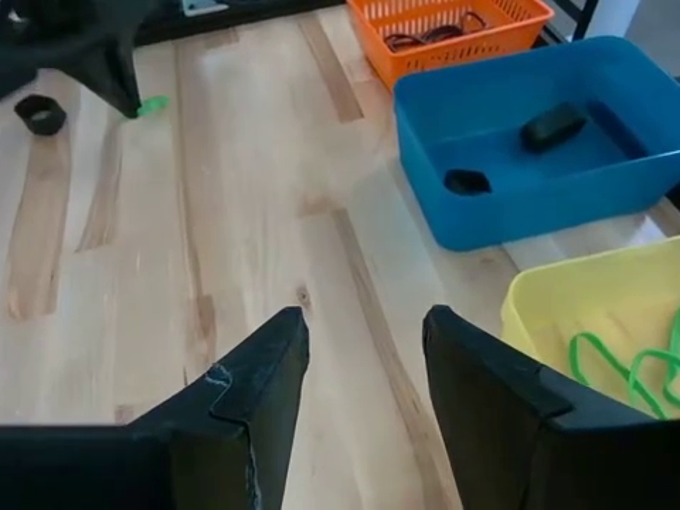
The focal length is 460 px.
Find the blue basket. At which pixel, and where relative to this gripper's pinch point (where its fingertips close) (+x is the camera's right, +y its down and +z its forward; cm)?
[472,214], offset (7.3, -4.2, 17.4)

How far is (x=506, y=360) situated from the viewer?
3.06 inches

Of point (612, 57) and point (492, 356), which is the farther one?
point (612, 57)

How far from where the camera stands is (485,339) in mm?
87

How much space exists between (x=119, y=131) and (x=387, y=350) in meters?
0.323

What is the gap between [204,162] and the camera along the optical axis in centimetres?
39.1

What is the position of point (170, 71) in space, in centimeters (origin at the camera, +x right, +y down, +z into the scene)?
(-17.7, -19.2, 47.2)

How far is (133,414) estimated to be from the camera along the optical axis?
27.1 cm

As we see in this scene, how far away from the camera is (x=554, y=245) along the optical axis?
0.321 m

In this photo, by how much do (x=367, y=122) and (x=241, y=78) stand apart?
0.145 metres

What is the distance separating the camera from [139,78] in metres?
0.469

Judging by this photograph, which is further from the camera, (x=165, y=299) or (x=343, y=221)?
(x=343, y=221)

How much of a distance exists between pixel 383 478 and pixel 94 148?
1.205 feet

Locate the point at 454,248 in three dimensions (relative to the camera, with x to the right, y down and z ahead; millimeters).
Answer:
(78, -5, 320)

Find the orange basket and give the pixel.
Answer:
(451, 33)

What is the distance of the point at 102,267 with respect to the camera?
1.095 feet

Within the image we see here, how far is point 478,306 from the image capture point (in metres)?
0.299

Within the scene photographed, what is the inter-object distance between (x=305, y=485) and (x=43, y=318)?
21.4 cm

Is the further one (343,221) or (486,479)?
(343,221)
